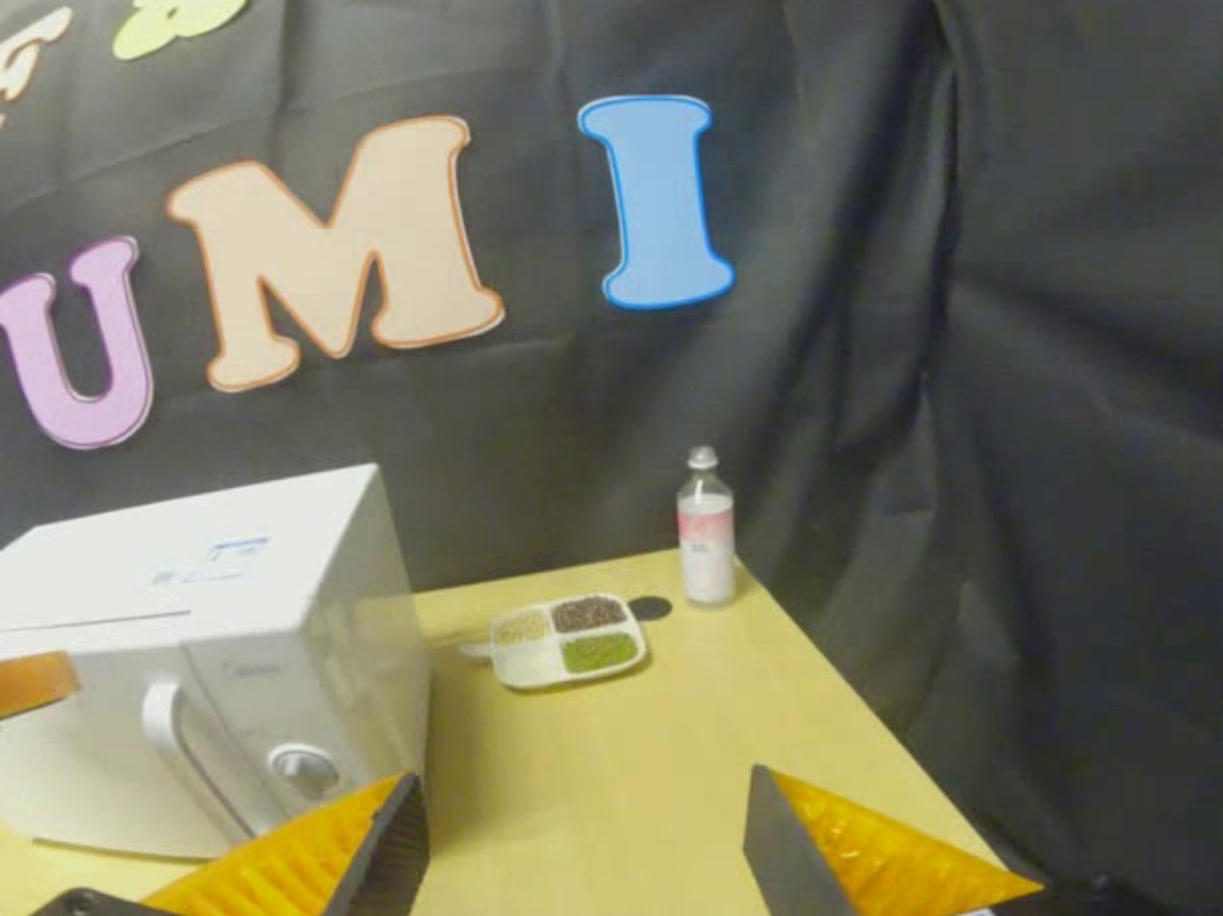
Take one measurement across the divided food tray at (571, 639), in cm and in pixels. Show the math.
Real size ≈ 16.4 cm
Edges: (490, 656), (640, 626)
Size in the image = √((640 − 490)² + (656 − 626)²) = 153 px
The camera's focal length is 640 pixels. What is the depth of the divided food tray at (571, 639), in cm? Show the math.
Depth = focal length × real size ÷ size in the image = 640 × 16.4 ÷ 153 = 68.6 cm
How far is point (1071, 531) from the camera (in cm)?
61.4
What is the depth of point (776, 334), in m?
0.75
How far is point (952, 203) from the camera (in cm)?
65.1
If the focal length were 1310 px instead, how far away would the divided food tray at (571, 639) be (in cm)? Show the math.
Depth = focal length × real size ÷ size in the image = 1310 × 16.4 ÷ 153 = 140.4 cm
